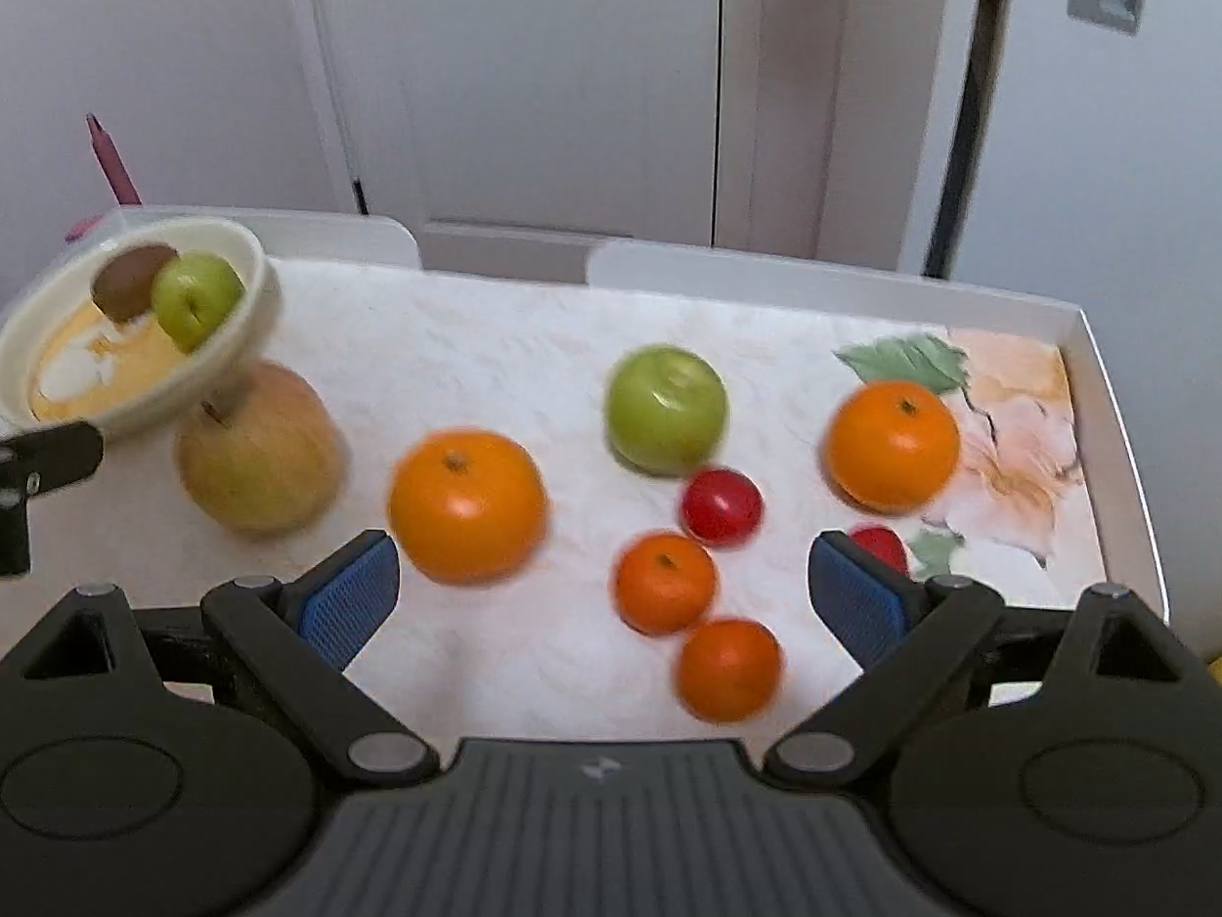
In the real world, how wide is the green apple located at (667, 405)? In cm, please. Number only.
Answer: 4.9
